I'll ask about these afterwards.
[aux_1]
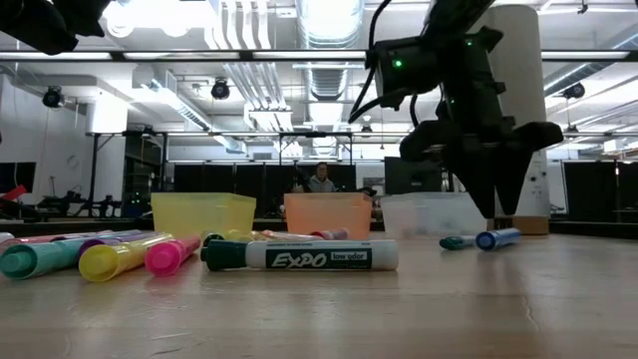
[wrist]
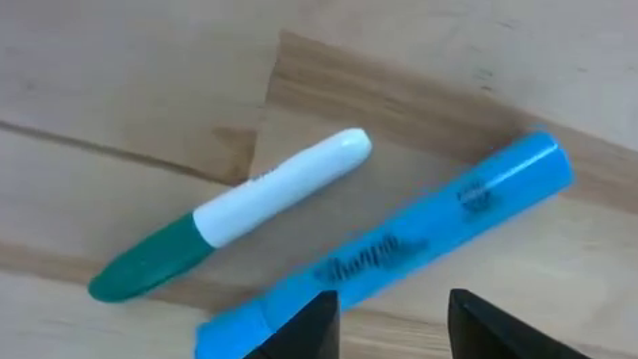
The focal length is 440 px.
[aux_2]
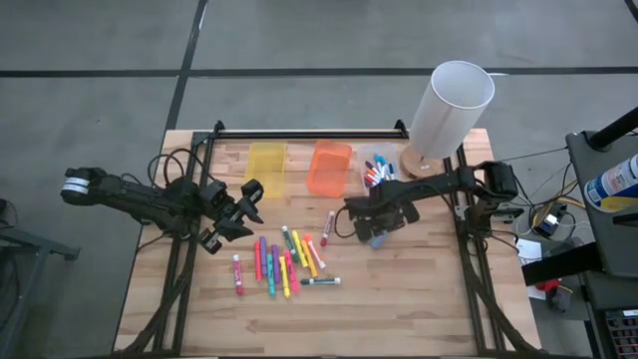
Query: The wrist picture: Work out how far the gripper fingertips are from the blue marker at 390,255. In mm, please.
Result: 18 mm.
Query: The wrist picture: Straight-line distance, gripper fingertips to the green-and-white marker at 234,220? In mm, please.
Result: 50 mm.
